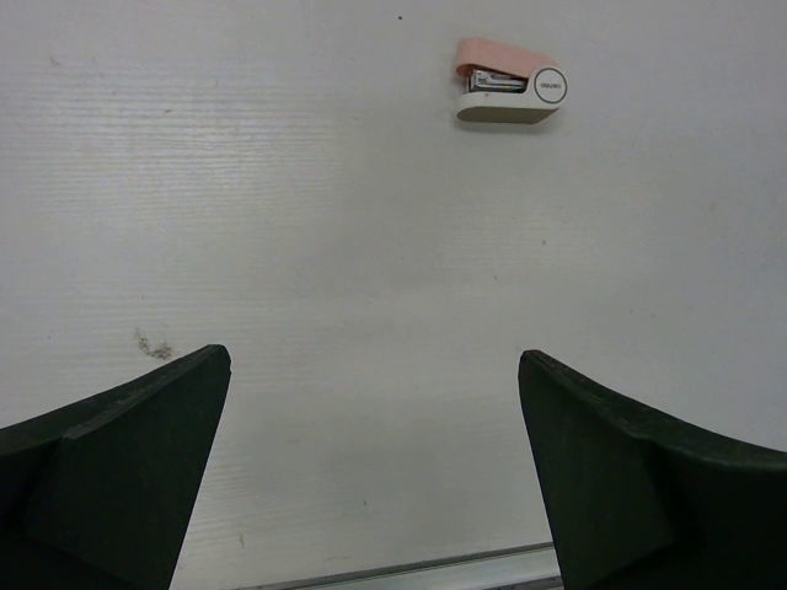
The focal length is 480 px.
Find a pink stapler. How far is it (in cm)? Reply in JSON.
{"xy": [518, 85], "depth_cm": 27.4}
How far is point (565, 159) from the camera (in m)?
0.303
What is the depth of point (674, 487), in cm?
6.8
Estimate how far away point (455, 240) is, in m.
0.290
